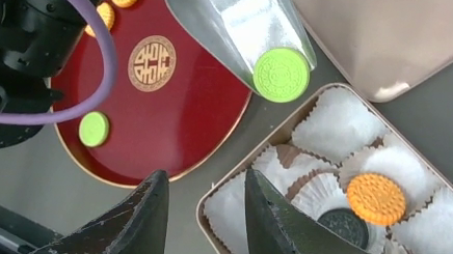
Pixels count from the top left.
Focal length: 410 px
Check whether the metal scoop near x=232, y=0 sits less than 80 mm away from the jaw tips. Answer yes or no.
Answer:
No.
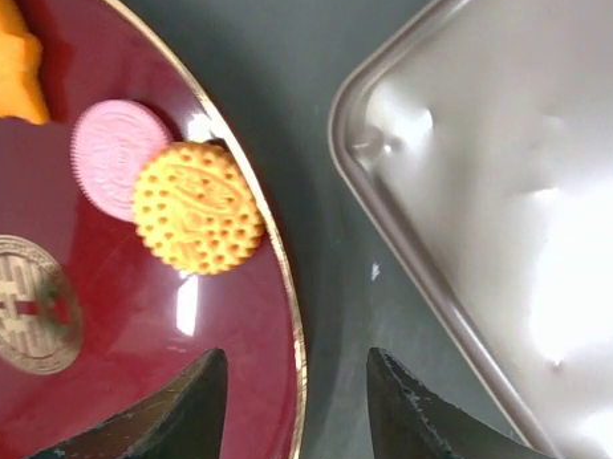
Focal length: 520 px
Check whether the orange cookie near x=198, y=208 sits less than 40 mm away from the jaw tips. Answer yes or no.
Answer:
No.
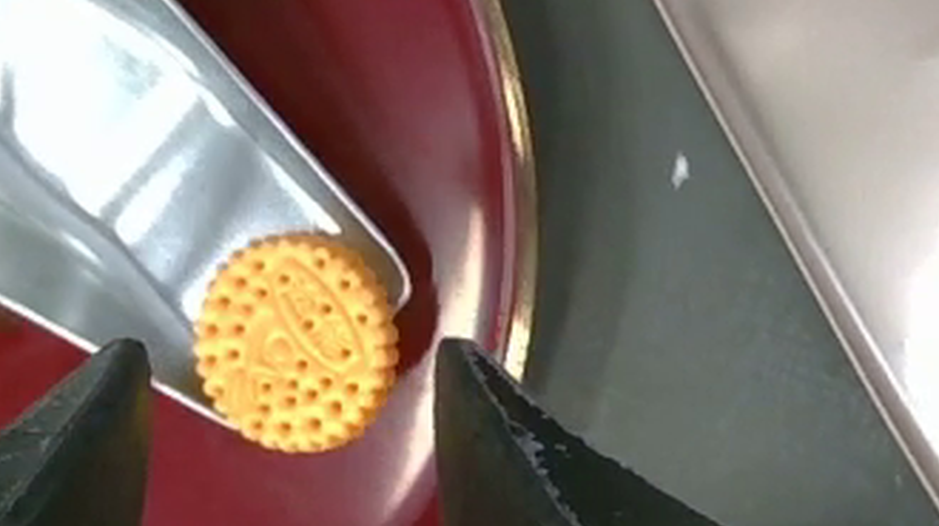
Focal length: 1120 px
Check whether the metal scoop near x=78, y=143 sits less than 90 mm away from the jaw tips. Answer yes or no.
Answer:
No.
